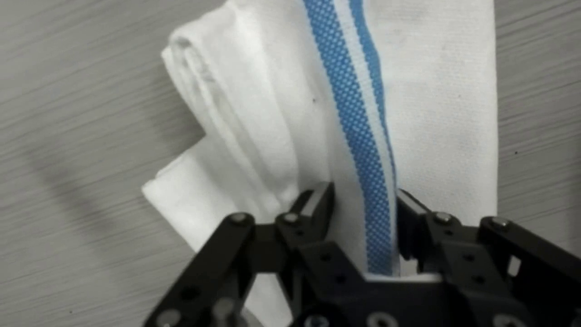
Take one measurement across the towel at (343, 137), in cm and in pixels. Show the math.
Physical size ≈ 13.9 cm
Opposite edges: (204, 137), (497, 137)
Apparent size = 497 - 204 = 293 px
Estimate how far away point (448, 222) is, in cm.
12.2
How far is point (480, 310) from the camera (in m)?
0.075
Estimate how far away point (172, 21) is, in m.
0.152
